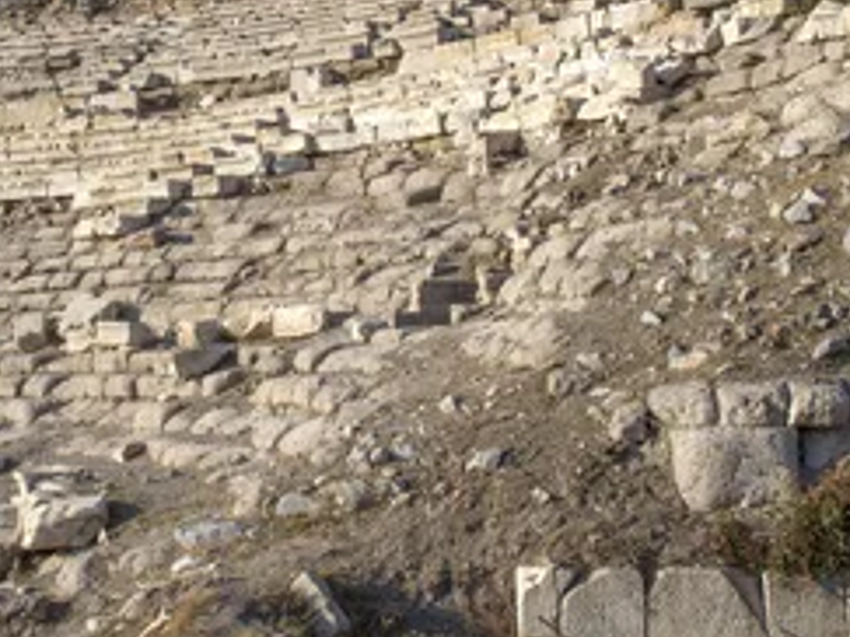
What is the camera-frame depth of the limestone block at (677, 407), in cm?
826.6
